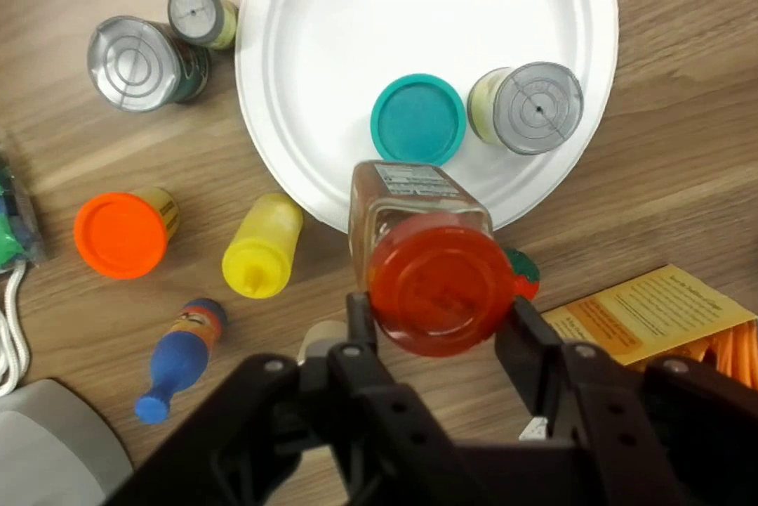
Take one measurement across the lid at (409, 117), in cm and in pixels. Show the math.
Real size ≈ 4.9 cm
Opposite edges: (372, 113), (465, 123)
Size in pixels = sqrt((465 - 372)^2 + (123 - 113)^2) = 94 px
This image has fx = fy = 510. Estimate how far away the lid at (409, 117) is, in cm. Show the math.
Depth = focal length * real size / size in pixels = 510 * 4.9 / 94 = 26.6 cm
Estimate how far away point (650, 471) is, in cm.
7.9
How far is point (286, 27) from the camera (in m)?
0.298
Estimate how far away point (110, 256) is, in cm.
30.3
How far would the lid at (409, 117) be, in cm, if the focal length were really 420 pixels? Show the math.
Depth = focal length * real size / size in pixels = 420 * 4.9 / 94 = 21.9 cm
